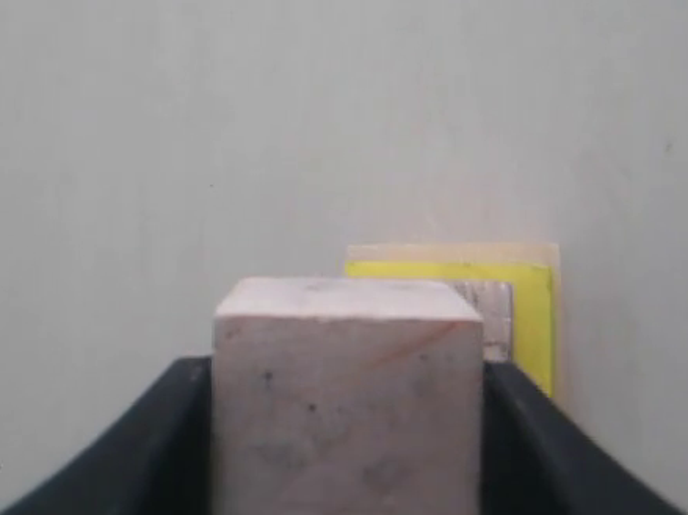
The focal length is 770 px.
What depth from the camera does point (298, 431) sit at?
0.094 meters

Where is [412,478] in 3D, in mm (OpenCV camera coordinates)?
(7, 24, 84)

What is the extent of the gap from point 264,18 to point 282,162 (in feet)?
0.252

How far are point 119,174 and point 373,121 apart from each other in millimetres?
139

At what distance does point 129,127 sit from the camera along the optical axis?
40.8cm

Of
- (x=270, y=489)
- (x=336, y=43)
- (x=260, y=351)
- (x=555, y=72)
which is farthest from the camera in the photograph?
(x=336, y=43)

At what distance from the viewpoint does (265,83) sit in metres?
0.391

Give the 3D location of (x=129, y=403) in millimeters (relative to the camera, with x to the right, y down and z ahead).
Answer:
(-109, 74, 398)

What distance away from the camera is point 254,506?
78 mm

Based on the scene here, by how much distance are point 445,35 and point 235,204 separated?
0.134 metres

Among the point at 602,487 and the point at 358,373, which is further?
the point at 358,373

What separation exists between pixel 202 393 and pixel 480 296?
0.263 ft

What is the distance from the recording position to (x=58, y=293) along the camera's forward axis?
0.412 meters

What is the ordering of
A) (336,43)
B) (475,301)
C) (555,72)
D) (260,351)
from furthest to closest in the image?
(336,43) → (555,72) → (475,301) → (260,351)

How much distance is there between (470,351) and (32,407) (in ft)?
1.165

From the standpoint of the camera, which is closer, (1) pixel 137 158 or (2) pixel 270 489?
(2) pixel 270 489

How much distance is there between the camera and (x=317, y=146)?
1.254 ft

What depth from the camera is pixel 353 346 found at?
0.111 metres

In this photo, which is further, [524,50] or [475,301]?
[524,50]

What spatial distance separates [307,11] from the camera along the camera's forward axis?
38.7cm

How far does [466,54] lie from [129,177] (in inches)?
7.30

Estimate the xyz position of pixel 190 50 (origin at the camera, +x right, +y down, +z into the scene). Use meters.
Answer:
(-0.081, -0.109, 0.402)

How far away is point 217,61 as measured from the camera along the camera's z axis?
39.8 centimetres
